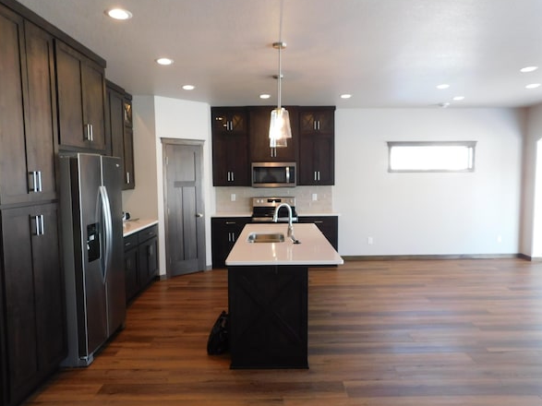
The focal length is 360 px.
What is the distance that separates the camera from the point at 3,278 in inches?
84.6

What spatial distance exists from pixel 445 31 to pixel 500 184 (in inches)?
174

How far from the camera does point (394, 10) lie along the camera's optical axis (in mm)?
2475

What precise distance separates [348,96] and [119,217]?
351 centimetres

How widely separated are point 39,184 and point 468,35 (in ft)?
11.1

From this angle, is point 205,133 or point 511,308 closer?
point 511,308

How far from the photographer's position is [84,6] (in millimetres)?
2432

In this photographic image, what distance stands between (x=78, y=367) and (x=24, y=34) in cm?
240

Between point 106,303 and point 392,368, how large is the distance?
240cm

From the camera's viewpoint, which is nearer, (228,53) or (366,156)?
(228,53)

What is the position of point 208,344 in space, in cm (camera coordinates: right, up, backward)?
(-52, -119, -304)

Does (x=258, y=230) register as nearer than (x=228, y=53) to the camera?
No

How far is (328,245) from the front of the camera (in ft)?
10.2

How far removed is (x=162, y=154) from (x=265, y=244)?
2.64 metres

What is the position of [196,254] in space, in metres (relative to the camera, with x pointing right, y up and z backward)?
(-1.15, -0.79, -5.63)

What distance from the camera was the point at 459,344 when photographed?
10.2 ft

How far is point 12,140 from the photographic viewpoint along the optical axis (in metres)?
2.25

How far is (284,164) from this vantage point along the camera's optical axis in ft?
19.5

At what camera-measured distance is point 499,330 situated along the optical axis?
336cm

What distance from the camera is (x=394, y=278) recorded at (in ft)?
17.1

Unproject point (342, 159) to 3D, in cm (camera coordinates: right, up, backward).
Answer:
(122, 75, -622)

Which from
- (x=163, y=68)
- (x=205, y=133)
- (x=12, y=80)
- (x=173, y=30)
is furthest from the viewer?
(x=205, y=133)

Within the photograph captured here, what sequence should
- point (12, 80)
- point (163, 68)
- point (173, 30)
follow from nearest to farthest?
point (12, 80)
point (173, 30)
point (163, 68)
